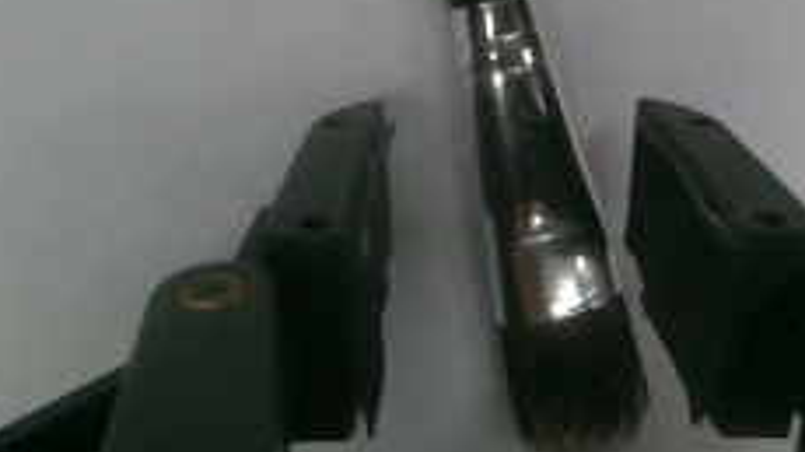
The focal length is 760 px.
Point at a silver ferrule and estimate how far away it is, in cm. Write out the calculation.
Position in the image: (558, 282)
Edges: (486, 6), (564, 315)
Size in pixels = sqrt((564 - 486)^2 + (315 - 6)^2) = 319 px
Real size ≈ 3.7 cm
Distance from the camera = focal length * real size / size in pixels = 760 * 3.7 / 319 = 8.8 cm
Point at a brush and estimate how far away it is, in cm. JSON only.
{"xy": [575, 369], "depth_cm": 9.1}
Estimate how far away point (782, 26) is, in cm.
12.1
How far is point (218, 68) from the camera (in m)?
0.11
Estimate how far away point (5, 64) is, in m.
0.10
